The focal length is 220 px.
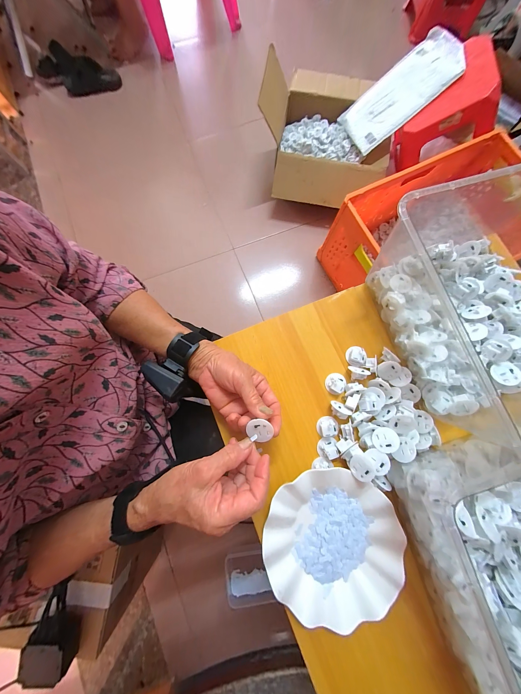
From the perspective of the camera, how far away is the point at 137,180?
145.6 centimetres

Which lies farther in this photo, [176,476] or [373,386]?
[373,386]

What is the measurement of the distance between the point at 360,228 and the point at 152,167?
142.0cm

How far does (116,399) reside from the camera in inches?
11.09

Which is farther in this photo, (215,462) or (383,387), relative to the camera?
(383,387)

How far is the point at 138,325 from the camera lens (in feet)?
1.023

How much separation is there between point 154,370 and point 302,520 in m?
0.299

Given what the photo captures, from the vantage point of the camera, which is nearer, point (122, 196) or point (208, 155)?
point (208, 155)

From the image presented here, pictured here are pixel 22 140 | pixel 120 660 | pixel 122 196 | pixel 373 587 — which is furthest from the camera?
pixel 122 196

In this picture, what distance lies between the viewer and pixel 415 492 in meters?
0.267

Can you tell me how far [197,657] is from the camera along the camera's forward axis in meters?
0.720

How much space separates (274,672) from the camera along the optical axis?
2.162 feet

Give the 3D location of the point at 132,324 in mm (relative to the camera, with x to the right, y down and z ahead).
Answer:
(-177, -31, 311)

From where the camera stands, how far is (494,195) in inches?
33.53

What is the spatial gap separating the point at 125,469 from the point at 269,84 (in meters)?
1.090

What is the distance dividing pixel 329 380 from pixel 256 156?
1.209 m

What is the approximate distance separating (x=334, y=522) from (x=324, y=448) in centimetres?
9.7

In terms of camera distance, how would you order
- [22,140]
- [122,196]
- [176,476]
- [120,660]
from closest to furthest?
[176,476]
[120,660]
[22,140]
[122,196]

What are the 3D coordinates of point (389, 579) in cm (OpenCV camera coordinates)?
(17.0, 30.4, 29.4)

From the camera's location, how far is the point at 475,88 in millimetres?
672

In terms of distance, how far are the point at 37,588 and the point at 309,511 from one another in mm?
322

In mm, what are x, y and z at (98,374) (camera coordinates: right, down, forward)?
(-196, 33, 270)

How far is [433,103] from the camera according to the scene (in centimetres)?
72.5
